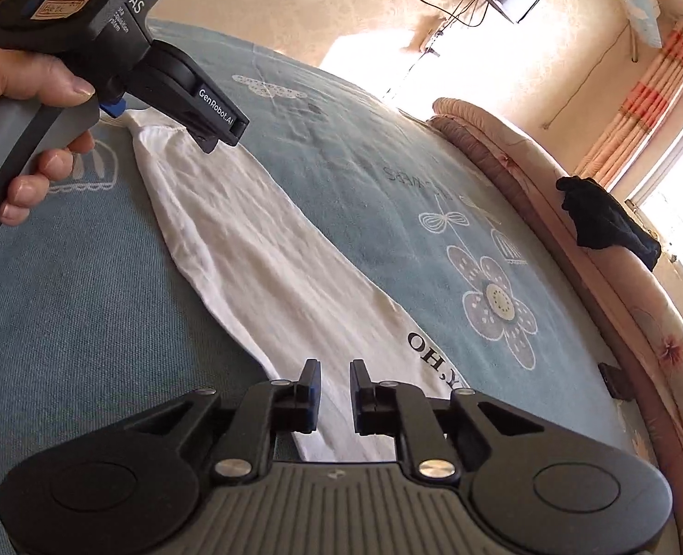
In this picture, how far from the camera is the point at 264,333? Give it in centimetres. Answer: It's 19.1 centimetres away.
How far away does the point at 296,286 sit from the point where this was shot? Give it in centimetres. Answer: About 22.7 centimetres.
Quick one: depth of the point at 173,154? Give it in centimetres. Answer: 25.4 centimetres from the camera.
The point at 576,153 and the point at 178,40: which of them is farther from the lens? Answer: Looks like the point at 576,153.
